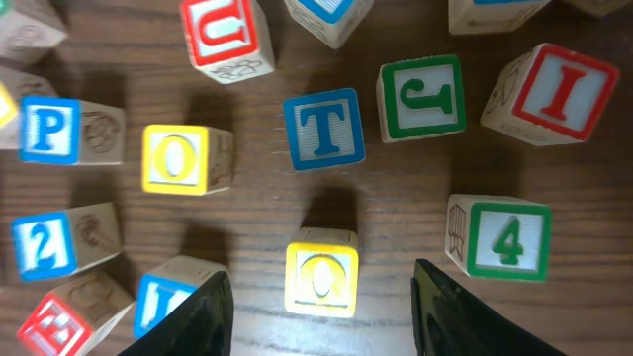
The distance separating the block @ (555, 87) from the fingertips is 11.7 centimeters.
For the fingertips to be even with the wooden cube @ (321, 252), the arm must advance 3.6 centimeters.
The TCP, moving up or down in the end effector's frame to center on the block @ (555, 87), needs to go 5.2 centimeters up.
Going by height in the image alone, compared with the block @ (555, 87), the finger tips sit lower.
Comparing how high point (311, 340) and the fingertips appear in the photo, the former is lower.
